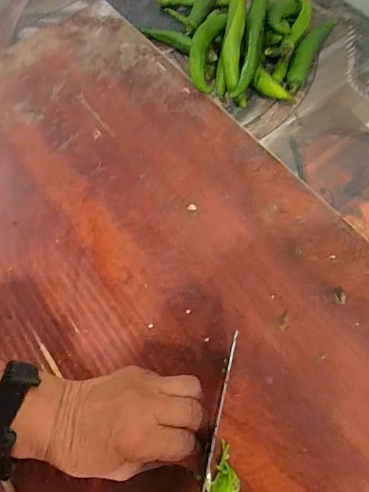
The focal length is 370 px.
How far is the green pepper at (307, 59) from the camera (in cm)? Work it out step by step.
Opposite edges: (330, 20), (292, 92)
Actual size ≈ 11.1 cm
Size in the image = √((330 - 292)² + (92 - 20)²) = 81 px
Depth = focal length · actual size / size in the image = 370 · 11.1 / 81 = 50.7 cm
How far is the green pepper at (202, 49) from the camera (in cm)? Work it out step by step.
Opposite edges: (217, 10), (200, 91)
Actual size ≈ 10.8 cm
Size in the image = √((217 - 200)² + (91 - 10)²) = 83 px
Depth = focal length · actual size / size in the image = 370 · 10.8 / 83 = 48.1 cm
